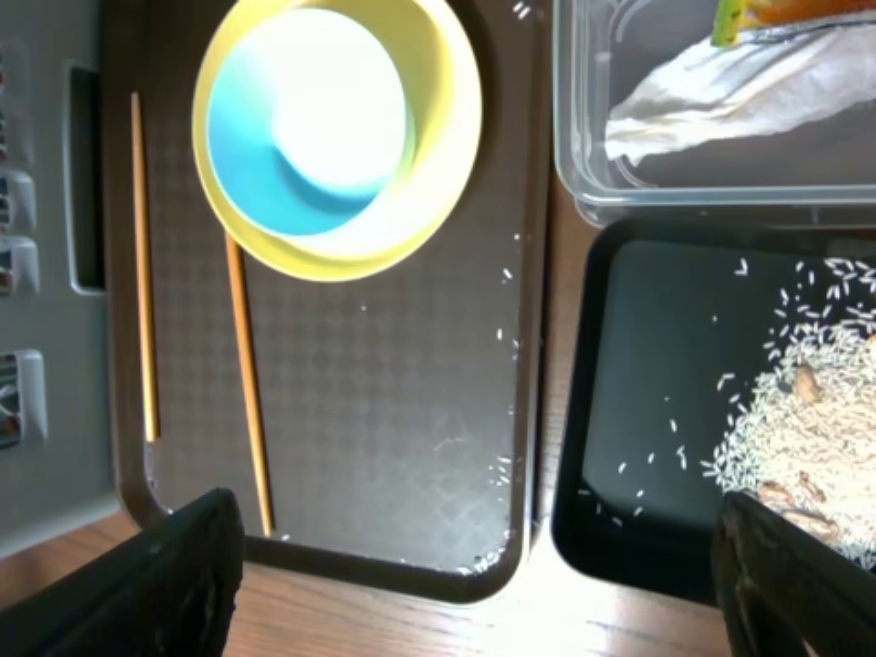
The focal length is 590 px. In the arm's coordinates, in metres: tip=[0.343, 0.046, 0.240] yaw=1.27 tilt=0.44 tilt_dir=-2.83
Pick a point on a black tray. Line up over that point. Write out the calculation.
Black tray: at (656, 349)
Where the gripper would land: (588, 356)
Offset right in the picture ≈ 0.036 m
Offset up in the picture ≈ 0.005 m
Picture right, in the arm's axes = (cos(yaw), sin(yaw)) = (cos(1.27), sin(1.27)) = (0.296, 0.955)
Picture up, in the arm's axes = (-sin(yaw), cos(yaw)) = (-0.955, 0.296)
Move = offset right · picture right + offset up · picture up = 0.036 · (0.296, 0.955) + 0.005 · (-0.955, 0.296) = (0.006, 0.036) m
Target = tip + move = (0.343, 0.046) + (0.006, 0.036) = (0.349, 0.082) m
Distance to move = √(0.006² + 0.036²) = 0.036 m
Lined up already (within 0.02 m)? 0.036 ≥ 0.02, so no
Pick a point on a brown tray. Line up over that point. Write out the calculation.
Brown tray: at (396, 384)
Where the gripper would land: (588, 356)
Offset right in the picture ≈ -0.117 m
Offset up in the picture ≈ -0.023 m
Picture right, in the arm's axes = (cos(yaw), sin(yaw)) = (cos(1.27), sin(1.27)) = (0.296, 0.955)
Picture up, in the arm's axes = (-sin(yaw), cos(yaw)) = (-0.955, 0.296)
Move = offset right · picture right + offset up · picture up = -0.117 · (0.296, 0.955) + (-0.023) · (-0.955, 0.296) = (-0.013, -0.119) m
Target = tip + move = (0.343, 0.046) + (-0.013, -0.119) = (0.330, -0.073) m
Distance to move = √((-0.013)² + (-0.119)²) = 0.120 m
Lined up already (within 0.02 m)? 0.120 ≥ 0.02, so no
